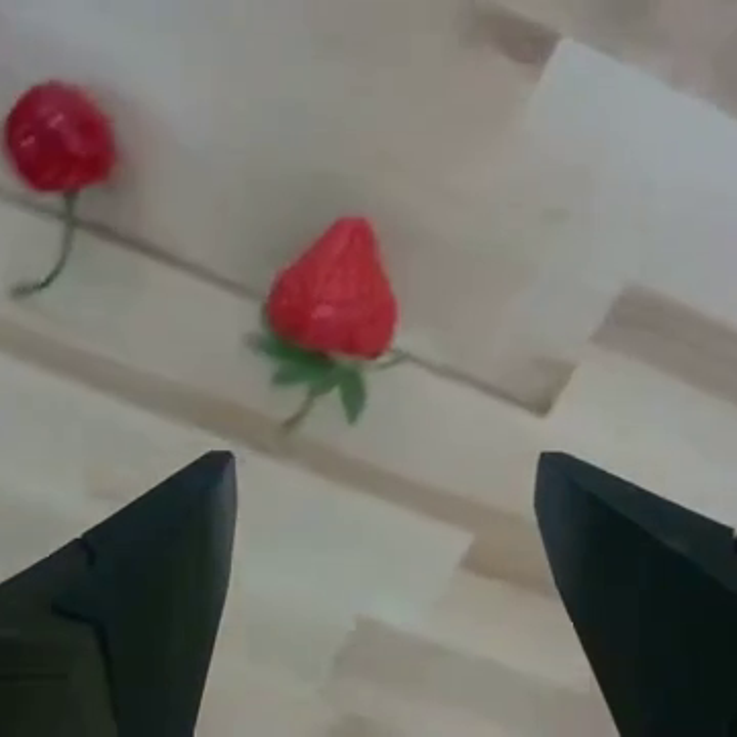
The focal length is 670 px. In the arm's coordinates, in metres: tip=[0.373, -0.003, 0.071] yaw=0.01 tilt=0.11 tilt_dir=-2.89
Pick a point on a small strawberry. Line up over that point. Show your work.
Small strawberry: pixel (334, 291)
Where the gripper would land: (411, 331)
Offset right in the image ≈ -0.018 m
Offset up in the image ≈ 0.017 m
Image right, in the arm's axes = (cos(yaw), sin(yaw)) = (cos(0.01), sin(0.01)) = (1.000, 0.010)
Image up, in the arm's axes = (-sin(yaw), cos(yaw)) = (-0.010, 1.000)
Move = offset right × image right + offset up × image up = -0.018 × (1.000, 0.010) + 0.017 × (-0.010, 1.000) = (-0.018, 0.017) m
Target = tip + move = (0.373, -0.003) + (-0.018, 0.017) = (0.355, 0.014) m
Distance to move = √((-0.018)² + 0.017²) = 0.025 m
Lined up before moving (within 0.02 m)? 0.025 ≥ 0.02, so no
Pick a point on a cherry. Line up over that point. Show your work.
Cherry: pixel (58, 140)
Where the gripper would land: (411, 331)
Offset right in the image ≈ -0.081 m
Offset up in the image ≈ 0.050 m
Image right, in the arm's axes = (cos(yaw), sin(yaw)) = (cos(0.01), sin(0.01)) = (1.000, 0.010)
Image up, in the arm's axes = (-sin(yaw), cos(yaw)) = (-0.010, 1.000)
Move = offset right × image right + offset up × image up = -0.081 × (1.000, 0.010) + 0.050 × (-0.010, 1.000) = (-0.082, 0.049) m
Target = tip + move = (0.373, -0.003) + (-0.082, 0.049) = (0.291, 0.046) m
Distance to move = √((-0.082)² + 0.049²) = 0.096 m
Lined up before moving (within 0.02 m)? 0.096 ≥ 0.02, so no
